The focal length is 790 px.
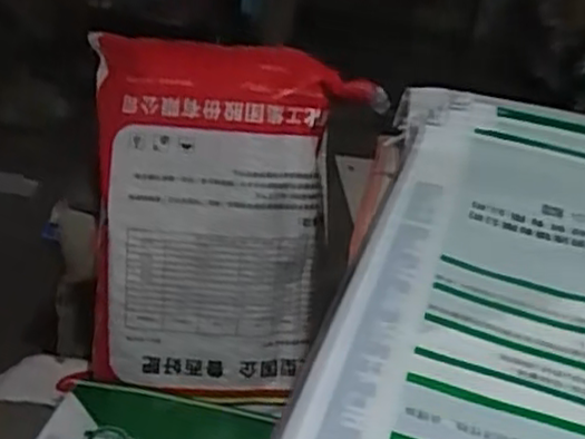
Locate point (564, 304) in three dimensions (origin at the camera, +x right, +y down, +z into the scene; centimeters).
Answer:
(23.2, 7.3, 66.8)

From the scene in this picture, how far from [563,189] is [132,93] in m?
0.68

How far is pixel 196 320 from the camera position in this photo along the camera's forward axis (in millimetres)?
1248

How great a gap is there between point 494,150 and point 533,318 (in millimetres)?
312

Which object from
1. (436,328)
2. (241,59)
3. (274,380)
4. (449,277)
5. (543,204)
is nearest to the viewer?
(436,328)

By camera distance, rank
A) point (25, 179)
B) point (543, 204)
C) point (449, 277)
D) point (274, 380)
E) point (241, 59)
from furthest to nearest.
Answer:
point (25, 179) → point (274, 380) → point (241, 59) → point (543, 204) → point (449, 277)

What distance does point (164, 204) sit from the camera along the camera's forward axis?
1211mm

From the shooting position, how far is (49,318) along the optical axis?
1.70 m

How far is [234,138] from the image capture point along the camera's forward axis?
1182 millimetres

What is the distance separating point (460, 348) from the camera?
595 millimetres

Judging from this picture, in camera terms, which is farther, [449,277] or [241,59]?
[241,59]

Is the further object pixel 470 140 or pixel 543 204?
pixel 470 140

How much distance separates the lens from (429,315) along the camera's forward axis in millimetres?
624

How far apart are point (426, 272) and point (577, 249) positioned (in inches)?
7.06

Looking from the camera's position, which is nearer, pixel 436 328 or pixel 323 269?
pixel 436 328

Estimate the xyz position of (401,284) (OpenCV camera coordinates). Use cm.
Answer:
(9.2, 5.5, 65.9)

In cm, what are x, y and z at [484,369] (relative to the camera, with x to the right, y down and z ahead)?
(14.2, 11.1, 58.1)

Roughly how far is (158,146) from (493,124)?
50.7 centimetres

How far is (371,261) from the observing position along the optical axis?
68.4 cm

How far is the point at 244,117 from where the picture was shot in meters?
1.17

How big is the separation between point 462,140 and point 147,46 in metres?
0.52

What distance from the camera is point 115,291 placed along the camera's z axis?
4.164 ft

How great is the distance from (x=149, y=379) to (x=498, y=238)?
0.73m
